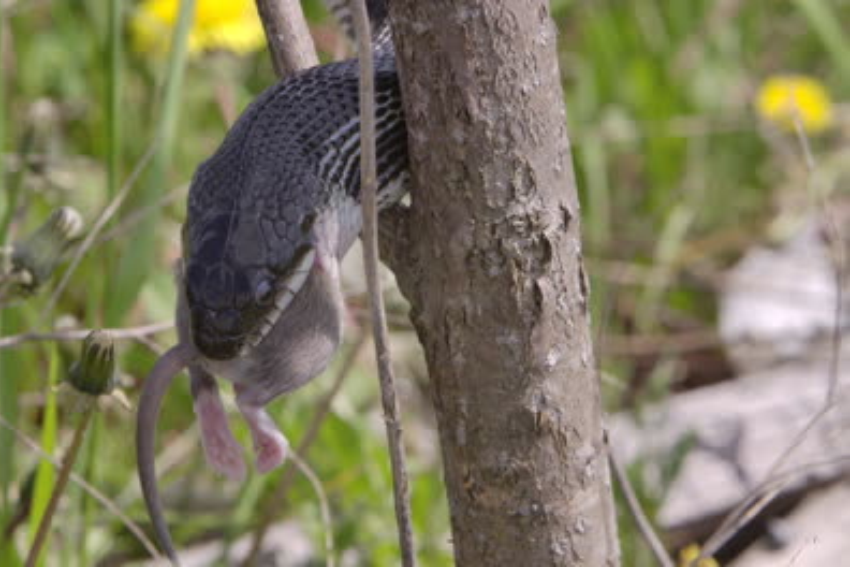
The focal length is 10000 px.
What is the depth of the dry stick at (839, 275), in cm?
223.8
